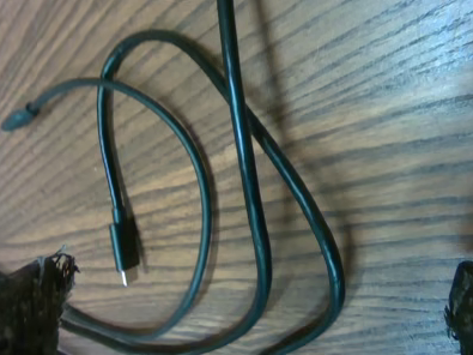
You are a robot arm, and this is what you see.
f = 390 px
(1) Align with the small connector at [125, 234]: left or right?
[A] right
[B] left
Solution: [B]
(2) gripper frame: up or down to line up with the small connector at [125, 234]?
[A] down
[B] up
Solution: [A]
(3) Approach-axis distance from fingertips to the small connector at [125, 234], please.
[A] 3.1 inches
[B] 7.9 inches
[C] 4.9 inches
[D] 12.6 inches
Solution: [A]
